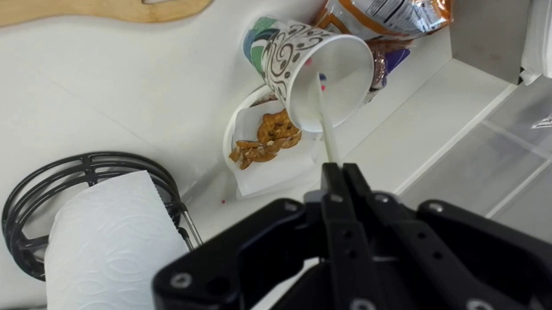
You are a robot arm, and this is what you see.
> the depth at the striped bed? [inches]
no striped bed visible
> Say the depth of the patterned paper cup. [inches]
about 10.3 in
> Give a pixel on the cookie plate, and its distance along the optical axis in inches.
(229, 135), 14.7 in
> Give a pixel on an orange snack bag, and its distance along the optical axis in inches.
(389, 13), 12.7 in
> Between pixel (468, 144) and the paper towel roll, which is nearer the lens?
the paper towel roll
